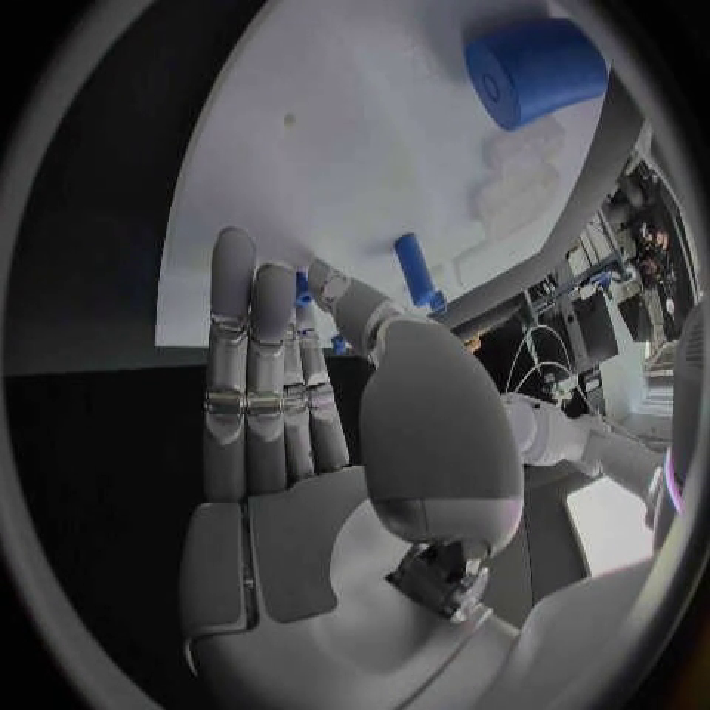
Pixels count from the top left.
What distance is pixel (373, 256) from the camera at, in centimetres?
It's roughly 14 centimetres from the lens.
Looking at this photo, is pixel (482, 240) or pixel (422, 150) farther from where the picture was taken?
Pixel (482, 240) is further away.
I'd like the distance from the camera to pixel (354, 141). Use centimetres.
It's roughly 6 centimetres from the lens.
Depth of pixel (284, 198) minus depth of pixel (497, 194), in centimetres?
I'd say -3 centimetres.
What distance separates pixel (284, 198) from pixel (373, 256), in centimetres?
Best guess: 8 centimetres.
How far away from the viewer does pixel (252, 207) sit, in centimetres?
Close to 7 centimetres.
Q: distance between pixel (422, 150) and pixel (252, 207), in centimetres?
Somewhere around 8 centimetres.
